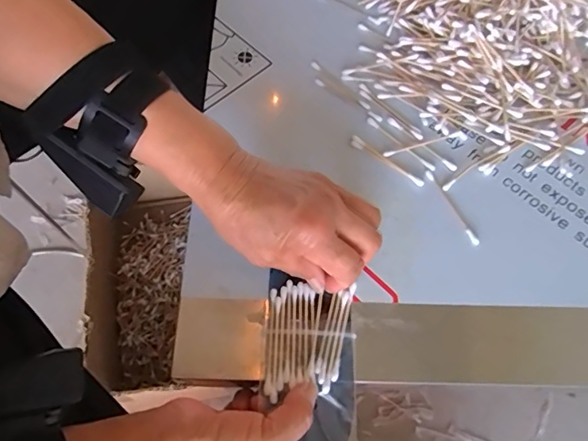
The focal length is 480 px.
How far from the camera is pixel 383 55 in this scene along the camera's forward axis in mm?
452

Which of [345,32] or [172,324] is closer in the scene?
[345,32]

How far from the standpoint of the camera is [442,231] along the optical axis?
384mm

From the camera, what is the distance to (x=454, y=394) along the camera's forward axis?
758 mm

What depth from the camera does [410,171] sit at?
40.5 cm

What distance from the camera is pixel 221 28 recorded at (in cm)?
47.2

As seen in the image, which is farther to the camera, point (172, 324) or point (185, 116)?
point (172, 324)

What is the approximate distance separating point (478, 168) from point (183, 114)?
246 millimetres

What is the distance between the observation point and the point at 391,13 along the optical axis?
0.471 meters

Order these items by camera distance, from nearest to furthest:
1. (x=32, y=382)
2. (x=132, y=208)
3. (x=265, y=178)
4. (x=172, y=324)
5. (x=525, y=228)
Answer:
(x=32, y=382) < (x=265, y=178) < (x=525, y=228) < (x=172, y=324) < (x=132, y=208)

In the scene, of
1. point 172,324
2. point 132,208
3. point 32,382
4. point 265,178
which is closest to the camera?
point 32,382

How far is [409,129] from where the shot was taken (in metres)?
0.424

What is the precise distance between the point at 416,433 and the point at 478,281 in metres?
0.472

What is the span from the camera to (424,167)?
40.7 cm

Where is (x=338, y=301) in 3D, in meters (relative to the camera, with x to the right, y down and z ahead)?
(0.033, 0.060, 0.353)

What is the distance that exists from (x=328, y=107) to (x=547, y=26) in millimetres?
211

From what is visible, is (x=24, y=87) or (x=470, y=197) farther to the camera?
(x=470, y=197)

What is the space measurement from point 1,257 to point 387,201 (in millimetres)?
282

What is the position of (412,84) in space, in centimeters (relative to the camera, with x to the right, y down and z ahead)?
(10.7, -12.4, 43.7)

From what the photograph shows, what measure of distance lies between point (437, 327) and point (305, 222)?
0.441 ft

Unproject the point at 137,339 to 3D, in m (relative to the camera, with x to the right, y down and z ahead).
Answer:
(-0.242, 0.184, 0.745)

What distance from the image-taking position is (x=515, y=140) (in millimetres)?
414

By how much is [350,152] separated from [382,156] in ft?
0.091
